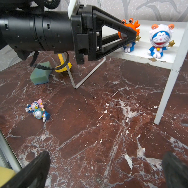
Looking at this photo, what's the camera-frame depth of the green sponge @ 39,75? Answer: 44.8 cm
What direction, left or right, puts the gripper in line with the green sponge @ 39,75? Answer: left
